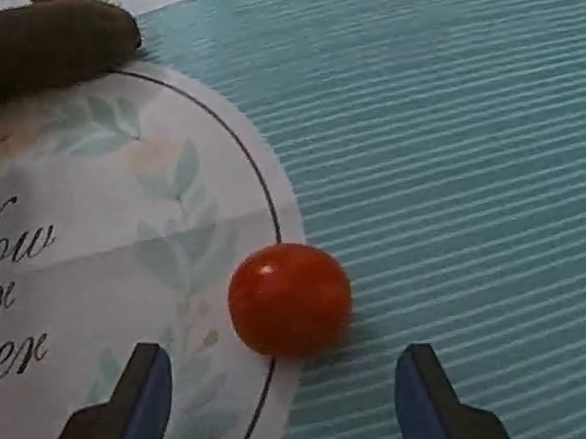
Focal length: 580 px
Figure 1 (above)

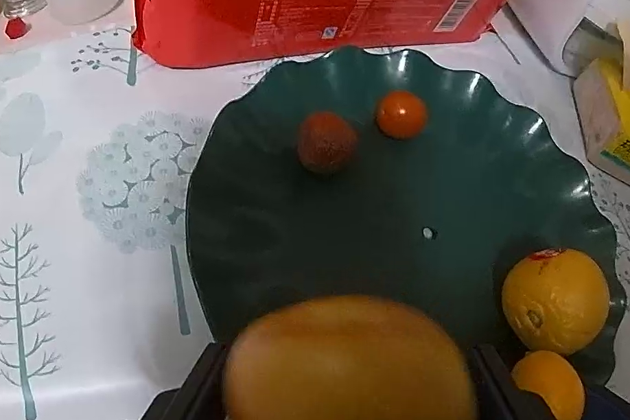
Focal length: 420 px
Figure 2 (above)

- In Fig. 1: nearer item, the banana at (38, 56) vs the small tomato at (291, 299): The small tomato.
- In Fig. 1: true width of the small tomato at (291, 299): 2.8 cm.
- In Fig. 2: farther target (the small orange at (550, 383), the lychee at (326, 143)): The lychee.
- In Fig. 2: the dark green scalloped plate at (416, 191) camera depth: 22.6 cm.
